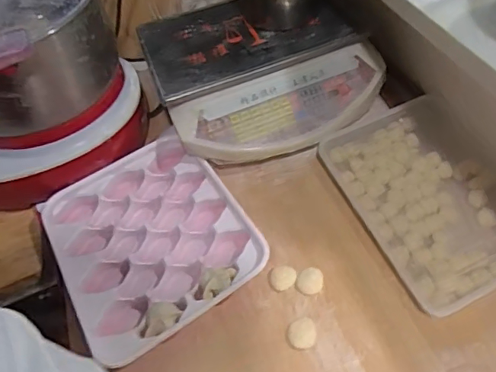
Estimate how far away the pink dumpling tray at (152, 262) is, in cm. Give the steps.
Endpoints: (85, 341), (257, 227)
True size ≈ 27.0 cm
Size in pixels = √((257 - 85)² + (341 - 227)²) = 206 px
Focal length ≈ 480 px
Depth = focal length × true size / size in pixels = 480 × 27.0 / 206 = 62.9 cm
